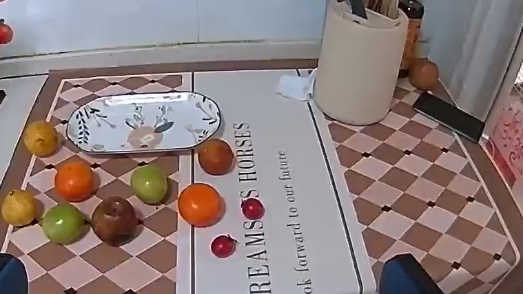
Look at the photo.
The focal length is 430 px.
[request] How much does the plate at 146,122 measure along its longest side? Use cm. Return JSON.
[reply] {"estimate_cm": 28.9}
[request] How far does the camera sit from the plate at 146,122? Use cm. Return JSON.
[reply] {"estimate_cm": 79.5}
